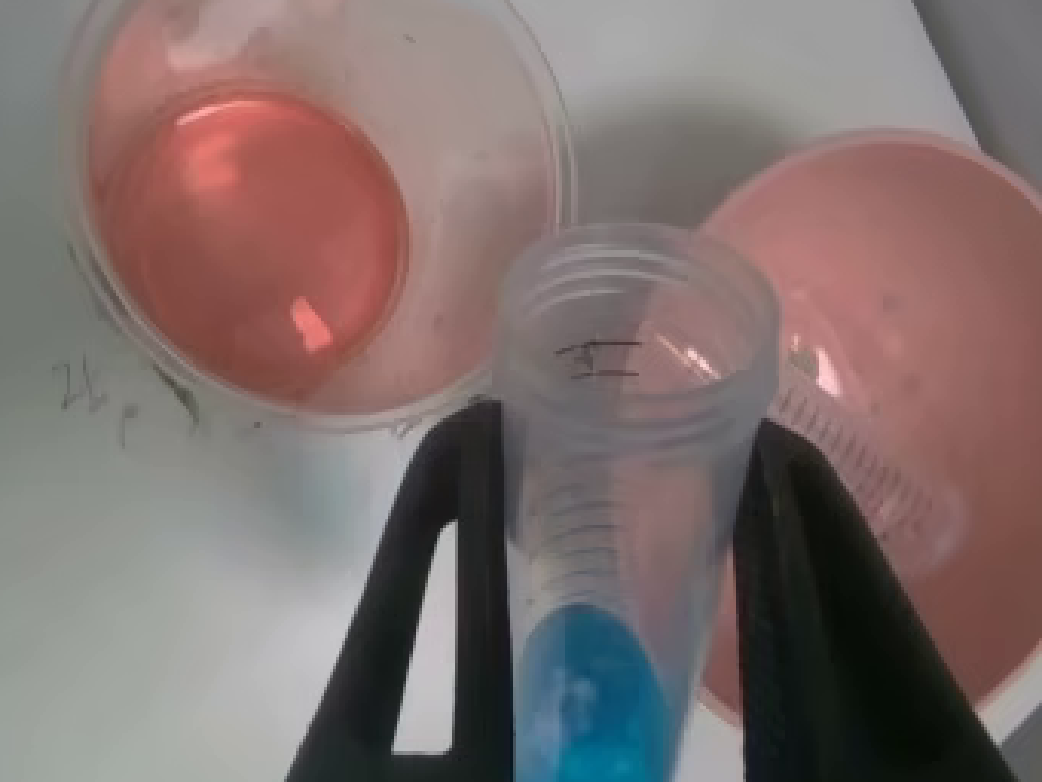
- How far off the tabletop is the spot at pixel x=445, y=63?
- It's 0 millimeters up.
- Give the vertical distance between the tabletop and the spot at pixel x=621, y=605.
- Its height is 153 millimeters.
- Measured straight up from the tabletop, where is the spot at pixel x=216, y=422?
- It's 0 millimeters up.
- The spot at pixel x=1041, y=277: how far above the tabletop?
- Its height is 65 millimeters.
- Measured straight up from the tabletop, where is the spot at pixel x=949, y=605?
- Its height is 50 millimeters.
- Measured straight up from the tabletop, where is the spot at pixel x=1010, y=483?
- Its height is 51 millimeters.
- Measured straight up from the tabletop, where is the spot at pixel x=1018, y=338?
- Its height is 54 millimeters.
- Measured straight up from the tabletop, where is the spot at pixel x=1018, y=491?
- It's 54 millimeters up.
